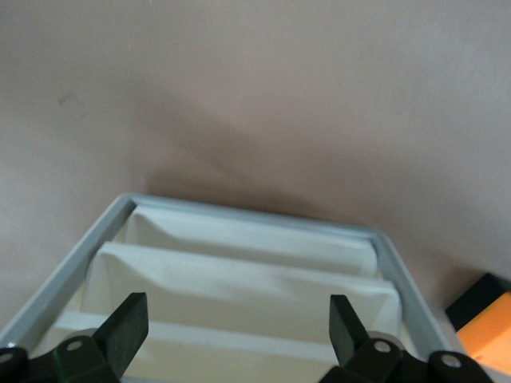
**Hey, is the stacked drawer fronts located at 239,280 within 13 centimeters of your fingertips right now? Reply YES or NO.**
YES.

